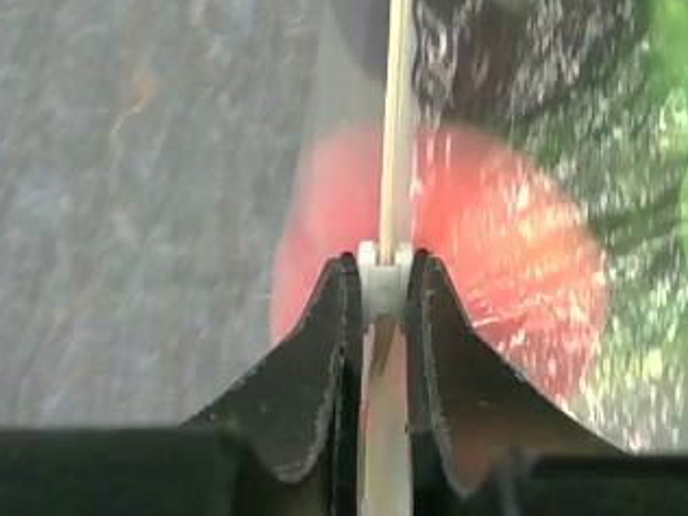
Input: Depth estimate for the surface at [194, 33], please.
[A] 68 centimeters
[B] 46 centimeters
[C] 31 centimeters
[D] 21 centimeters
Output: B
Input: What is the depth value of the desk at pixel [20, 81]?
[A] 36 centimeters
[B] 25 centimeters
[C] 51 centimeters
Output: C
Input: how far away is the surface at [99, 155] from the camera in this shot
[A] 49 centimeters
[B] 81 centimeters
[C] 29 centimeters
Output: A
